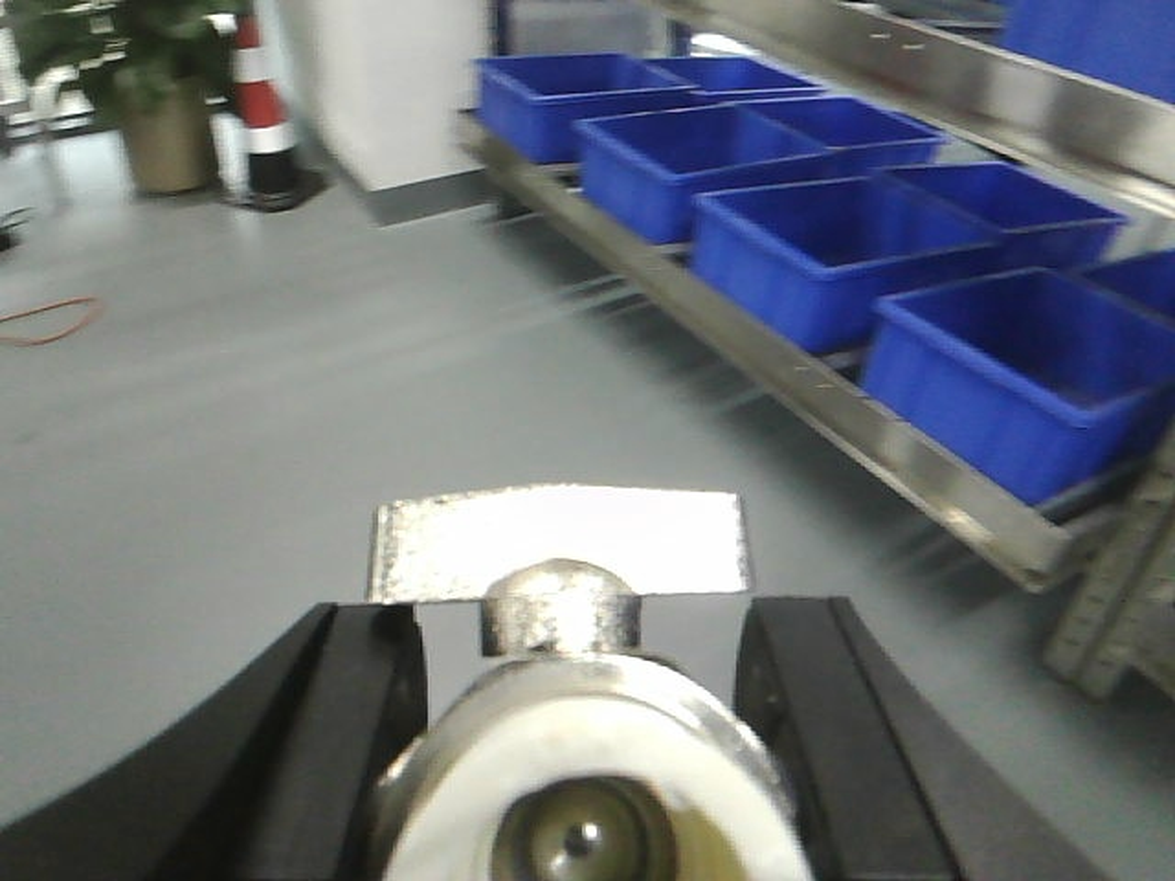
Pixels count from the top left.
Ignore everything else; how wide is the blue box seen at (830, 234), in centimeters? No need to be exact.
About 51 cm

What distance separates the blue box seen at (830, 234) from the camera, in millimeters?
About 1845 mm

